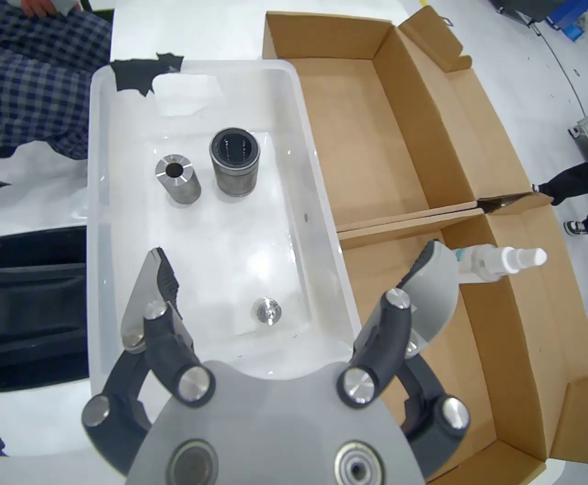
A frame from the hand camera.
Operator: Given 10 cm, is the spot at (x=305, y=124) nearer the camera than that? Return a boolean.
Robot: False
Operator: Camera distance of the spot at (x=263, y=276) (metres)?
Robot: 0.265 m.
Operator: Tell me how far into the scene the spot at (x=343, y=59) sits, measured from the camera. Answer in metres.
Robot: 0.370 m.
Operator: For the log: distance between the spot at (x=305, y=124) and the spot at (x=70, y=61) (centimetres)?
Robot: 56.5 cm.
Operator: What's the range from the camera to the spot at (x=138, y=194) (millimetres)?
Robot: 262 mm.
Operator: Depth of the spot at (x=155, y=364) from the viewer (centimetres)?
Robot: 6.6 cm.
